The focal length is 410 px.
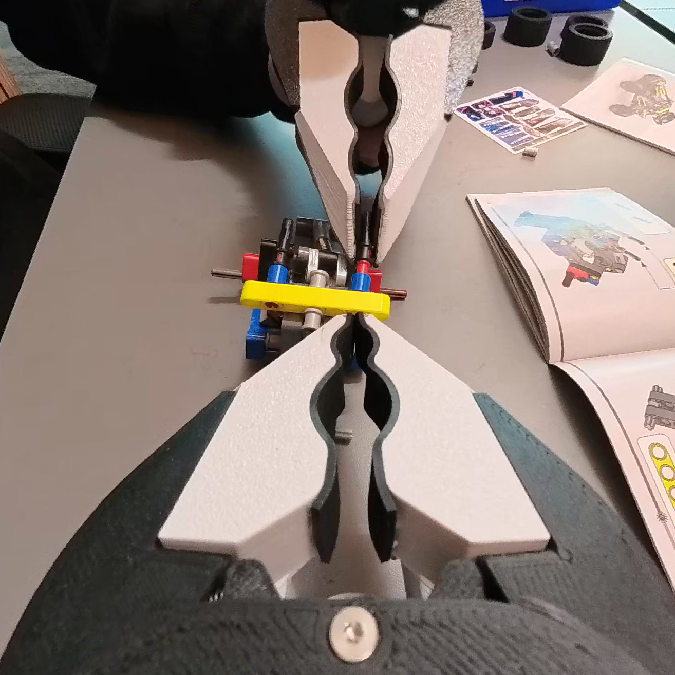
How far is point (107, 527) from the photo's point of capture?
6.6cm

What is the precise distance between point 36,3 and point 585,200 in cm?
40.3

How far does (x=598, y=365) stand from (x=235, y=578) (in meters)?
0.195

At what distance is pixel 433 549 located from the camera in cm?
6.6

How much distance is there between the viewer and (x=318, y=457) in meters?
0.077

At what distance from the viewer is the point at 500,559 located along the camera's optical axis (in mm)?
60

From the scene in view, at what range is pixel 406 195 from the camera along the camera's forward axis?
6.58 inches

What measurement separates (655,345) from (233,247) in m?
0.237

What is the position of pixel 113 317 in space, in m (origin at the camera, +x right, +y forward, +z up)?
(-0.116, 0.222, 0.010)

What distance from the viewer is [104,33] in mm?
300

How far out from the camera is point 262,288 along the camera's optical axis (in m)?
0.153

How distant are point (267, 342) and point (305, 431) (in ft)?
0.308

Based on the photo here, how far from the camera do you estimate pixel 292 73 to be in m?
0.173

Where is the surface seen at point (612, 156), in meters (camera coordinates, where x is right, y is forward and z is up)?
(0.212, 0.311, 0.138)
